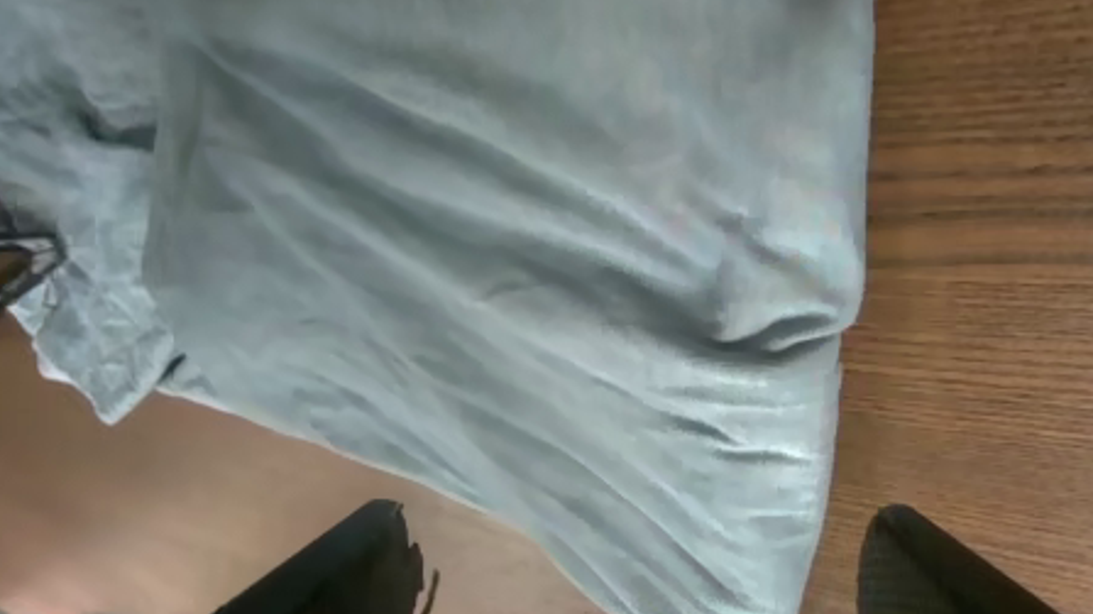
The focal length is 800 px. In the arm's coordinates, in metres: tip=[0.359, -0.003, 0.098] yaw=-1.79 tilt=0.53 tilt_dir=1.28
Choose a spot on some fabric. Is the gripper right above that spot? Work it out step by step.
Fabric: at (429, 135)
Spot straight below the gripper: (865, 263)
Error right in the image ≈ -0.121 m
Error up in the image ≈ 0.013 m
Image right, in the arm's axes = (cos(yaw), sin(yaw)) = (cos(-1.79), sin(-1.79)) = (-0.217, -0.976)
Image up, in the arm's axes = (-sin(yaw), cos(yaw)) = (0.976, -0.217)
Move = error right × image right + error up × image up = -0.121 × (-0.217, -0.976) + 0.013 × (0.976, -0.217) = (0.039, 0.115) m
Target = tip + move = (0.359, -0.003) + (0.039, 0.115) = (0.398, 0.112) m
Length of the move = √(0.039² + 0.115²) = 0.121 m
Lined up (within 0.02 m)? 0.121 ≥ 0.02, so no
